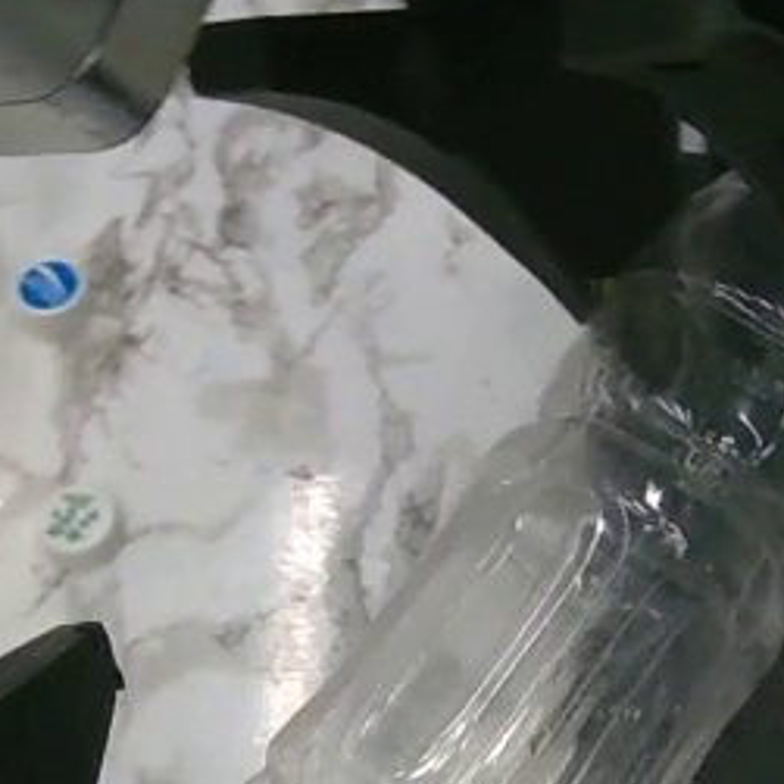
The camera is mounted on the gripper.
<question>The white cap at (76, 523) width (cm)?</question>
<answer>roughly 2.9 centimetres</answer>
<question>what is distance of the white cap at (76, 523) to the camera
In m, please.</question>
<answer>roughly 0.455 metres</answer>
